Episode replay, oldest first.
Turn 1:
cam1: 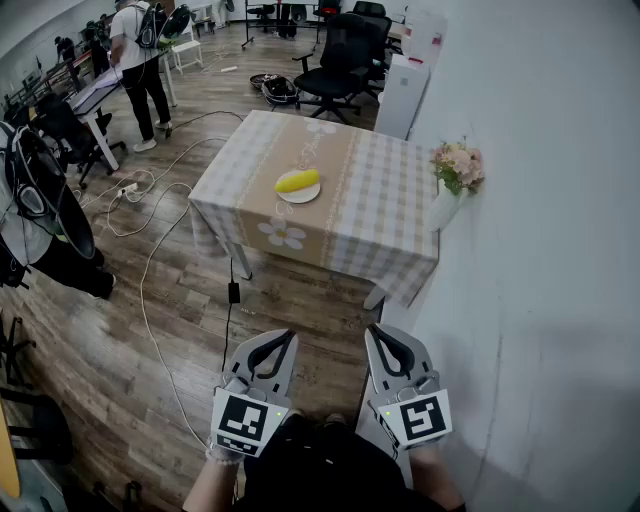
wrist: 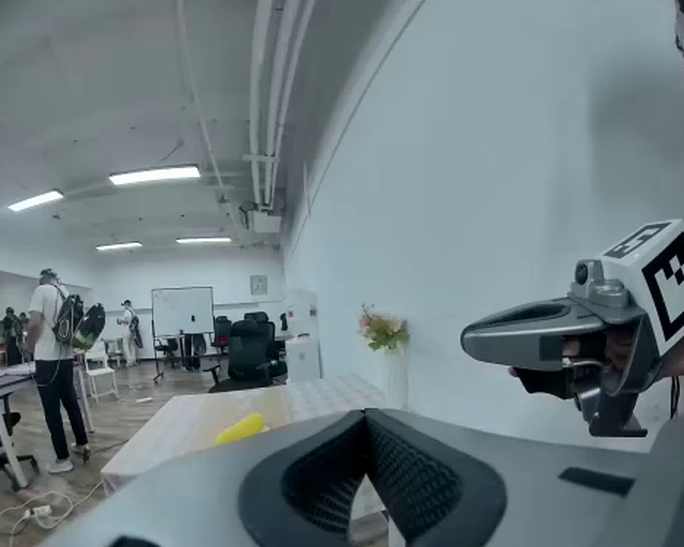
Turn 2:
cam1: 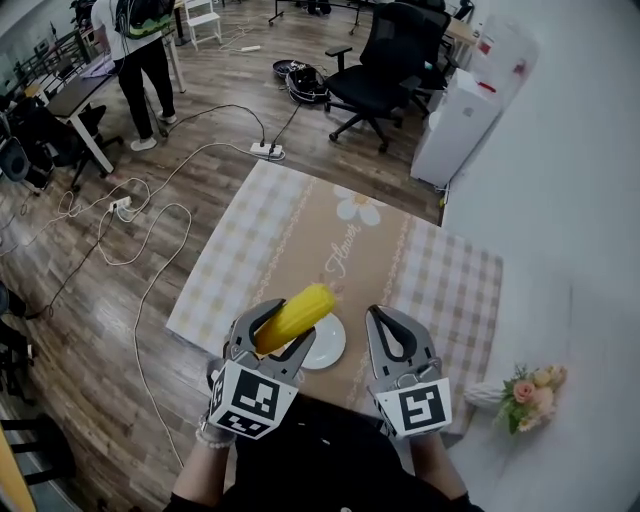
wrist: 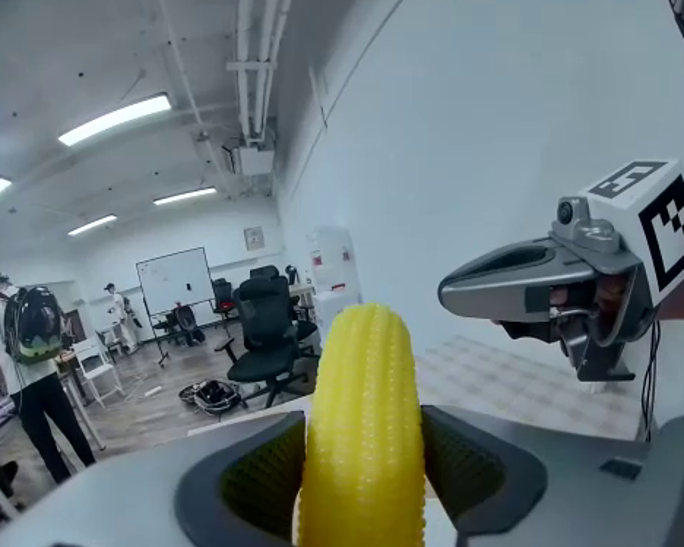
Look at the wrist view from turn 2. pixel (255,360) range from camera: 1.59 metres
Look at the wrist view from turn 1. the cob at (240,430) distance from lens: 0.45 metres
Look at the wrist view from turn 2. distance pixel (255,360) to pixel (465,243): 1.64 metres
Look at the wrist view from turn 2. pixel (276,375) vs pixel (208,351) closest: Pixel (276,375)
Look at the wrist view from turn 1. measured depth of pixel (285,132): 2.72 metres
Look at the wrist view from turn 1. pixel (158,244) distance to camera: 4.64 metres
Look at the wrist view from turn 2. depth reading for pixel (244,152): 2.99 metres
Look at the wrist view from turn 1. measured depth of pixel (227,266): 5.25 metres
